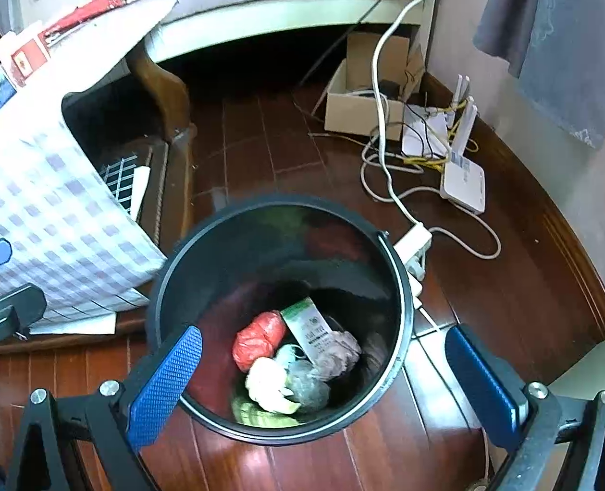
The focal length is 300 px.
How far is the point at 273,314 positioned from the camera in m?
0.443

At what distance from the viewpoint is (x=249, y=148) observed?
0.741 m

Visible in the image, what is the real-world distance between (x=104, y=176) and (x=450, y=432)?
925mm

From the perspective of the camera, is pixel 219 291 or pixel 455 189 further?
pixel 455 189

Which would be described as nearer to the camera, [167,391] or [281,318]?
[167,391]

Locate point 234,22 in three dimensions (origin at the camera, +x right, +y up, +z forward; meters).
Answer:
(-0.182, 0.554, 0.569)

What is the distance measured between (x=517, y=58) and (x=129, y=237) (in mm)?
614

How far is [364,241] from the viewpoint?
0.924ft

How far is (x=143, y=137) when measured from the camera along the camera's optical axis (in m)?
0.695

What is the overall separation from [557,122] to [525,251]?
333 mm

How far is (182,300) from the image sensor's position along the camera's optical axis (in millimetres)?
297

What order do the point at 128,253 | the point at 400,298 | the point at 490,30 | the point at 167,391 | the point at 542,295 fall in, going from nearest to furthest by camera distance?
the point at 167,391, the point at 400,298, the point at 128,253, the point at 490,30, the point at 542,295

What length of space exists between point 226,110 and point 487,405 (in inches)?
38.33

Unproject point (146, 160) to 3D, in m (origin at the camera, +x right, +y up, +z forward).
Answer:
(-0.391, 0.209, 0.638)

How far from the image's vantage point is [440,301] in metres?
0.477

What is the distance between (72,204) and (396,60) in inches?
35.53

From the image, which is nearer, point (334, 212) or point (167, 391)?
point (167, 391)

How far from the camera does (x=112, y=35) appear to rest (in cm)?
24.7

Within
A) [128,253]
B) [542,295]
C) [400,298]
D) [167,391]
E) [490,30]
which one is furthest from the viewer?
[542,295]

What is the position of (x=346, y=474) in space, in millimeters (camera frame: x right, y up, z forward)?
(59, -346, 342)

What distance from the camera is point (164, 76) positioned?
1.778ft

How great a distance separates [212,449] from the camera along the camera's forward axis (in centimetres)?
37.7

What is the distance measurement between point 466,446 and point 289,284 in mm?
398
